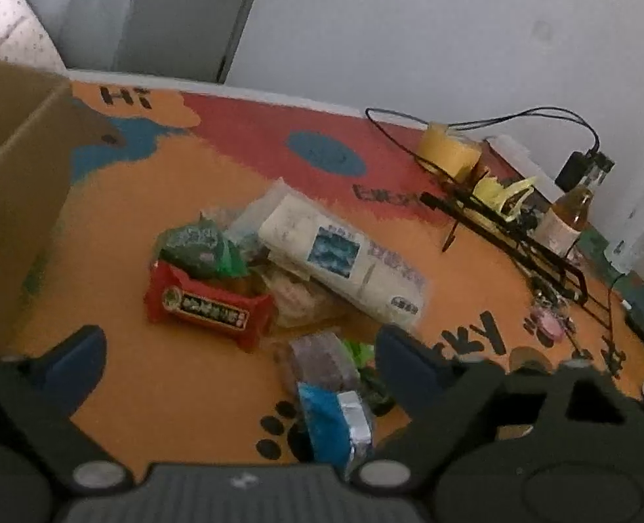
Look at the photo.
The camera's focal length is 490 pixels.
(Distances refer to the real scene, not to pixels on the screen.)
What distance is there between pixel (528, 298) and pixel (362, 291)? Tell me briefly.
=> Roughly 25.6 cm.
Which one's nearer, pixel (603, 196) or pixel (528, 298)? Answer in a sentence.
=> That's pixel (528, 298).
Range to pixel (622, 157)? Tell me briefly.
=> 75.6 cm.
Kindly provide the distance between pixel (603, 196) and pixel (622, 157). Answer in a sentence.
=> That's roughly 8.1 cm.
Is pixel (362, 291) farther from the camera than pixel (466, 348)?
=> No
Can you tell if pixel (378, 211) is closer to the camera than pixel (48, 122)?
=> No
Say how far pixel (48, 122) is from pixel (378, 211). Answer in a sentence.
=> I get 32.4 cm.
